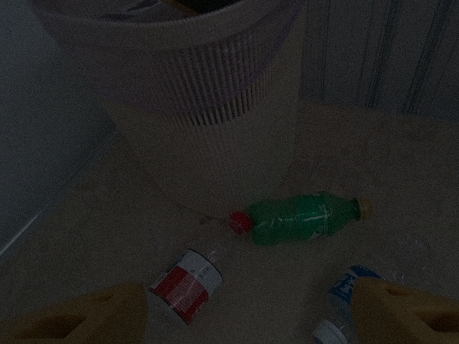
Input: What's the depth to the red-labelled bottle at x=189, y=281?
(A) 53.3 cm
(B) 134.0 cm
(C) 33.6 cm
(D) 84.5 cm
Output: (C)
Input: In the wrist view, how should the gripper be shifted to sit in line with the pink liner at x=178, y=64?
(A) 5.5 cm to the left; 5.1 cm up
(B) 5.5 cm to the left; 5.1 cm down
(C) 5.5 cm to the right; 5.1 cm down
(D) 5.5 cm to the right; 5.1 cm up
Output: (A)
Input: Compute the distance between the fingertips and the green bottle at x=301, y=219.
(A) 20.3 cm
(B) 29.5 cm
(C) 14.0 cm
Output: (B)
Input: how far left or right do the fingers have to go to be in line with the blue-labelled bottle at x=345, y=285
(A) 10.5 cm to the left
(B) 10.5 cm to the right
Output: (B)
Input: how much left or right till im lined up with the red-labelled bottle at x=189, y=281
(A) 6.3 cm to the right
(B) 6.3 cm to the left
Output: (B)
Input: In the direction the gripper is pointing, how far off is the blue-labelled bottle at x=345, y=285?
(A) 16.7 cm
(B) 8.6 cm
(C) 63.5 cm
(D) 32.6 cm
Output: (A)
